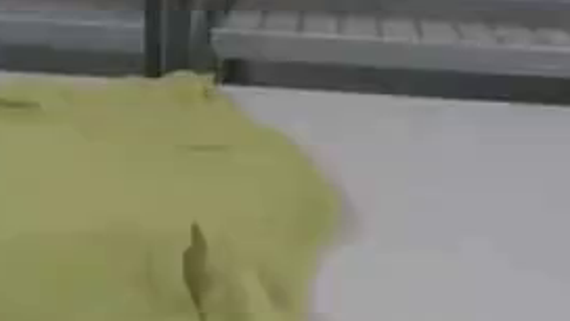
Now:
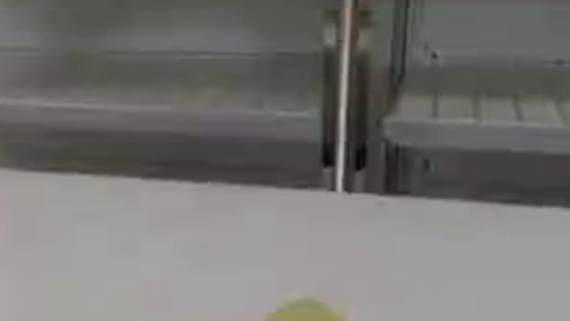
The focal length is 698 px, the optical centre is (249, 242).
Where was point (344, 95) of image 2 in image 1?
[166, 2]
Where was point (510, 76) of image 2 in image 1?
out of view
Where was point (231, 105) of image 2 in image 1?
[57, 16]
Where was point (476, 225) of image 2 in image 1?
[262, 106]
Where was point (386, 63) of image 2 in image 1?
out of view
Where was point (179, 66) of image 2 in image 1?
out of view
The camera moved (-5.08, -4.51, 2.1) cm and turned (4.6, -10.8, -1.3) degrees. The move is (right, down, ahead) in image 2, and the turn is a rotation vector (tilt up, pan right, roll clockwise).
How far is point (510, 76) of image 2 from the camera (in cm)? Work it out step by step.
Match in image 1: out of view, so can't triangulate
Depth ≈ 118.0 cm
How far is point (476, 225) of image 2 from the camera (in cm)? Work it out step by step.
Match in image 1: (262, 106)
Lens distortion: small
Without the rotation = (262, 106) rotated by (-4.6, 10.8, 1.3) degrees = (397, 163)
Shift in x = 397 − 476 = -79 px
Pixels from centre = 397 − 249 = 148 px
Depth = (focal length × move right − pixels from centre × move ahead) / shift = (698 × (-5.08) − 148 × 2.1) / (-79) = (-3545.84 − 310.8) / (-79) = -3856.64 / (-79) = 48.8 cm
